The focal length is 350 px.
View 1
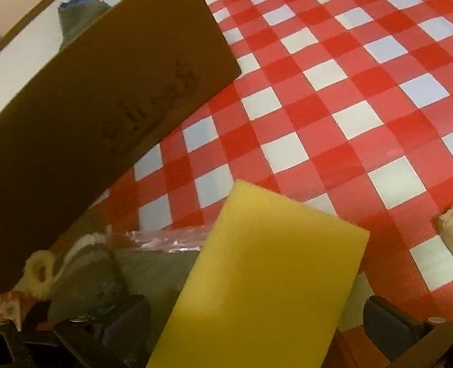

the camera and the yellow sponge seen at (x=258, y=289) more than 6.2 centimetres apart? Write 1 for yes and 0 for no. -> 1
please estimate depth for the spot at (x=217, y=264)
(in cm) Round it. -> 16 centimetres or so.
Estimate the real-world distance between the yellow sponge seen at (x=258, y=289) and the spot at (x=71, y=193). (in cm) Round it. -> Around 20 centimetres.
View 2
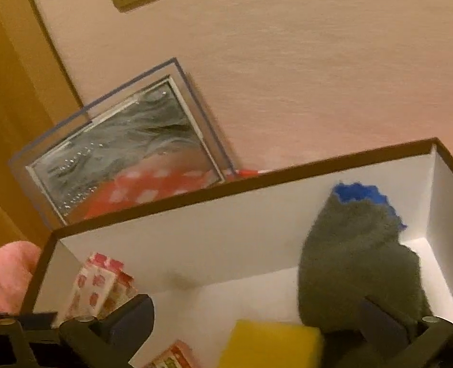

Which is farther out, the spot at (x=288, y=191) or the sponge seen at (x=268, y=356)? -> Looks like the spot at (x=288, y=191).
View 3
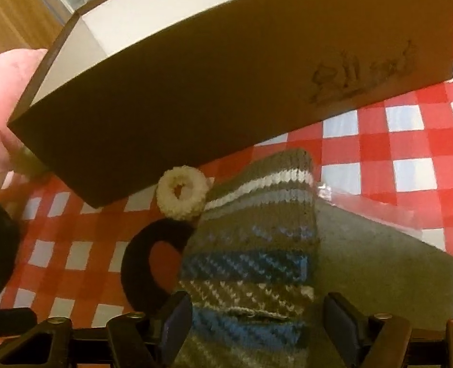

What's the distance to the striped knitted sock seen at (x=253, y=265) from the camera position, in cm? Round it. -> About 16 centimetres from the camera.
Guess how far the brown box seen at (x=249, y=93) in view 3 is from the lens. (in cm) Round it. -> The brown box seen at (x=249, y=93) in view 3 sits about 25 centimetres away.
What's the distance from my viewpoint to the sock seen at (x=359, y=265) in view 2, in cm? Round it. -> Roughly 25 centimetres.
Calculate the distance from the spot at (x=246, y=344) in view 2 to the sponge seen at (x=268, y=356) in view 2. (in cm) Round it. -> Roughly 2 centimetres in a straight line.
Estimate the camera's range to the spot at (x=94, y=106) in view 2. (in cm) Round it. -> Somewhere near 36 centimetres.
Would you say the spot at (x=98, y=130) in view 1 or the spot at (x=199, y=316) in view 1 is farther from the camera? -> The spot at (x=98, y=130) in view 1 is farther.
